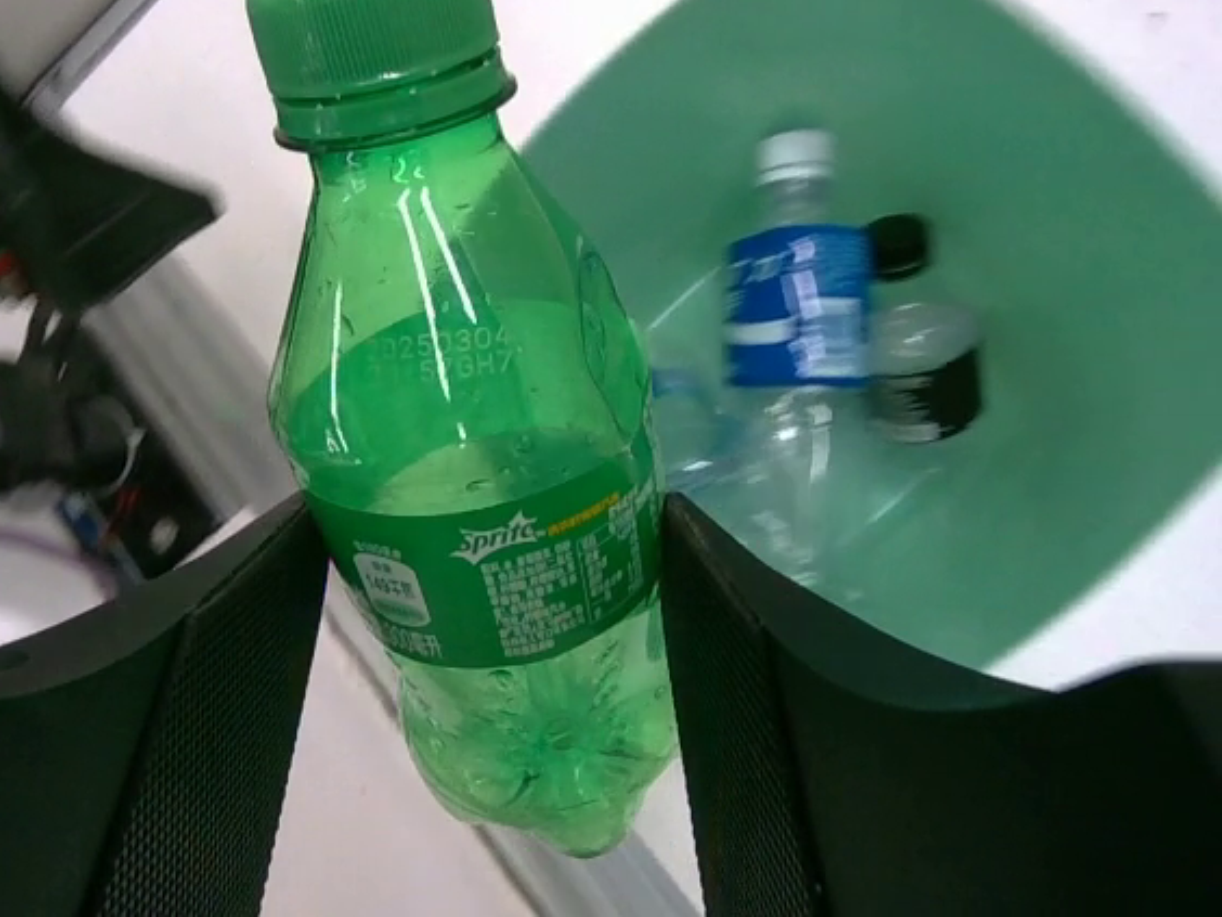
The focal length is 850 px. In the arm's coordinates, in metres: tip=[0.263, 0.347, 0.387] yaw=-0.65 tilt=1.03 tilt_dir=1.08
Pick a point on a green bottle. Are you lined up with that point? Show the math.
Green bottle: pixel (460, 417)
Going straight down, the gripper lands at: (495, 504)
Offset right in the image ≈ 0.009 m (measured in the arm's xy plane; from this camera angle, the point appears left of the landing spot)
Offset up in the image ≈ 0.010 m
Image right, in the arm's axes = (cos(yaw), sin(yaw)) = (cos(-0.65), sin(-0.65)) = (0.796, -0.605)
Image up, in the arm's axes = (-sin(yaw), cos(yaw)) = (0.605, 0.796)
Move = offset right × image right + offset up × image up = 0.009 × (0.796, -0.605) + 0.010 × (0.605, 0.796) = (0.013, 0.003) m
Target = tip + move = (0.263, 0.347) + (0.013, 0.003) = (0.276, 0.350) m
Distance to move = √(0.013² + 0.003²) = 0.013 m
Lined up (within 0.02 m)? 0.013 < 0.02, so yes
